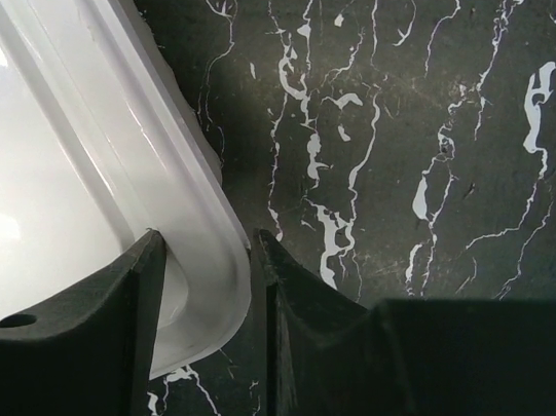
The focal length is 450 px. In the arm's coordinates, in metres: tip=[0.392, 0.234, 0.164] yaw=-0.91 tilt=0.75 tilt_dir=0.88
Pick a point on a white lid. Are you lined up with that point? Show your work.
White lid: at (5, 73)
Spot straight below the gripper: (205, 239)
Offset right in the image ≈ -0.059 m
Offset up in the image ≈ 0.054 m
Image right, in the arm's axes = (cos(yaw), sin(yaw)) = (cos(-0.91), sin(-0.91)) = (0.614, -0.790)
Image up, in the arm's axes = (-sin(yaw), cos(yaw)) = (0.790, 0.614)
Move = offset right × image right + offset up × image up = -0.059 × (0.614, -0.790) + 0.054 × (0.790, 0.614) = (0.006, 0.080) m
New position = tip + move = (0.392, 0.234) + (0.006, 0.080) = (0.398, 0.314) m
Length of the move = √(0.006² + 0.080²) = 0.080 m
Lined up (within 0.02 m)? 0.080 ≥ 0.02, so no
